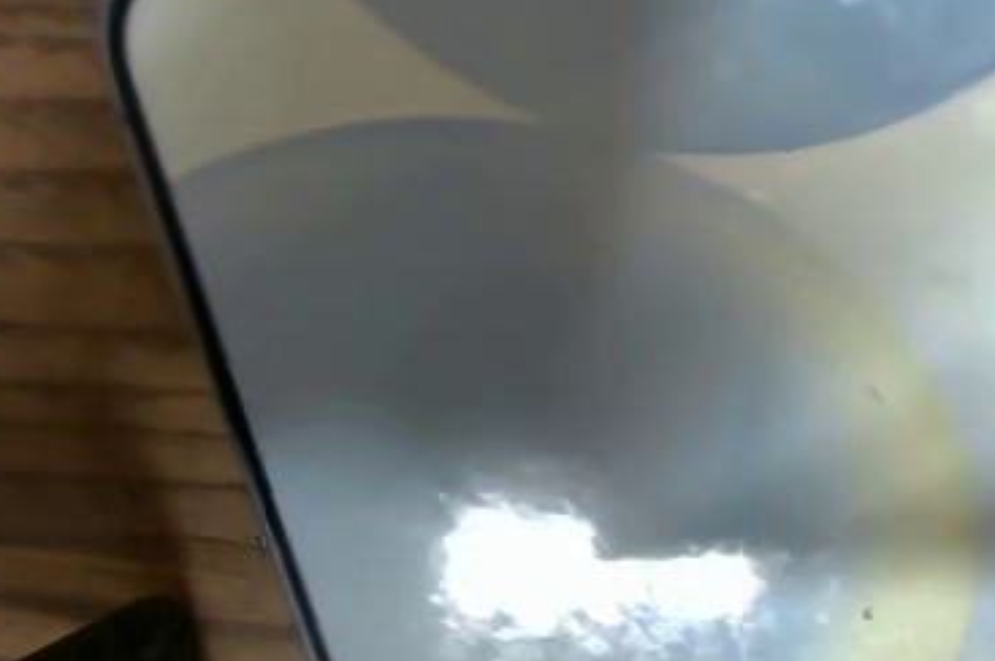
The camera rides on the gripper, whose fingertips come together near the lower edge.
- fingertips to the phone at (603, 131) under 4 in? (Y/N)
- Y.
